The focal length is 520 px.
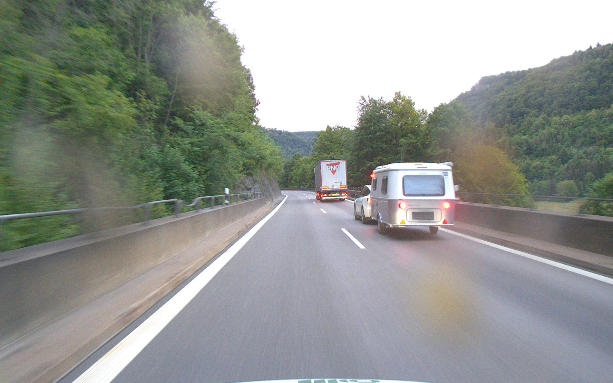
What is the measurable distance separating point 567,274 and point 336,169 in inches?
1575

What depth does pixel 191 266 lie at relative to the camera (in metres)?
9.24

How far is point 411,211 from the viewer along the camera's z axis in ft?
47.1

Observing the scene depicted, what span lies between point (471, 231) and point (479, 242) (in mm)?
2602

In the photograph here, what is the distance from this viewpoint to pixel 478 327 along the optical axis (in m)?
5.66

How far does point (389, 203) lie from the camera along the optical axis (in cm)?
1547

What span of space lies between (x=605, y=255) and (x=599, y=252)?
0.29 meters

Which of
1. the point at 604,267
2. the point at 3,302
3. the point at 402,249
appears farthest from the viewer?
the point at 402,249

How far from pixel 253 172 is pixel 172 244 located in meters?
38.8

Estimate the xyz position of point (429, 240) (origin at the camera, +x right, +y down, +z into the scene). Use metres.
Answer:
(3.36, 1.41, 14.68)

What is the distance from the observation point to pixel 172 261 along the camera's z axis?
991cm

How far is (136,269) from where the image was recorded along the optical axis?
8259mm

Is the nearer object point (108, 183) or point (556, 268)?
point (556, 268)

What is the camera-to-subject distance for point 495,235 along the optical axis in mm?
14759

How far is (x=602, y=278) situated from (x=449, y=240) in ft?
20.4

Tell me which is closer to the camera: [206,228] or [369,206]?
[206,228]

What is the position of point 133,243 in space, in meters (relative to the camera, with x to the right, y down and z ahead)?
(-2.81, 0.83, 8.16)

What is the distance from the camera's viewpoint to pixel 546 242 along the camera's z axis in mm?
12629

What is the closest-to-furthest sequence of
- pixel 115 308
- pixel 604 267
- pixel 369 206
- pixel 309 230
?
1. pixel 115 308
2. pixel 604 267
3. pixel 309 230
4. pixel 369 206

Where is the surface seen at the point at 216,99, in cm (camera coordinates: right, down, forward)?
(-839, -752, 4573)

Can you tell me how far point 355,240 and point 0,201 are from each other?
352 inches

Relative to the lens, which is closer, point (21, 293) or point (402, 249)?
point (21, 293)

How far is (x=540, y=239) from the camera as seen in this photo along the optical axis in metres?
13.2
